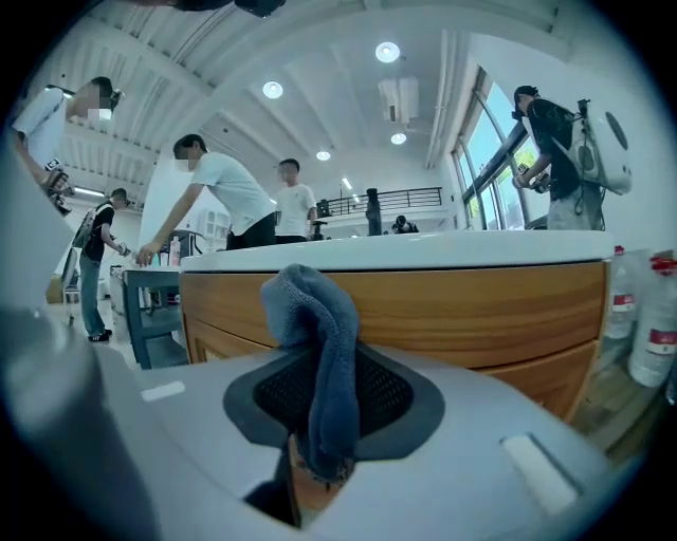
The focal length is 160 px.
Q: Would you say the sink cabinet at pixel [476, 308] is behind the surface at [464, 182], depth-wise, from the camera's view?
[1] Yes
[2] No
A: 2
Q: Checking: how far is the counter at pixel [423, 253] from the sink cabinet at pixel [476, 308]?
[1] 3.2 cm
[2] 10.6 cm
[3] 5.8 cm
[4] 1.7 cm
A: 3
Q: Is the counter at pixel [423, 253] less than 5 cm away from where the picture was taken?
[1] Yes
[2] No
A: 2
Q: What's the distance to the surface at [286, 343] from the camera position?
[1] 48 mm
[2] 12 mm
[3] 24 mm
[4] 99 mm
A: 4
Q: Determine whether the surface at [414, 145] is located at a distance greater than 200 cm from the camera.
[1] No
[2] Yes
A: 2
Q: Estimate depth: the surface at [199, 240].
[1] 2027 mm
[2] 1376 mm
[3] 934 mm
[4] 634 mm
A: 1
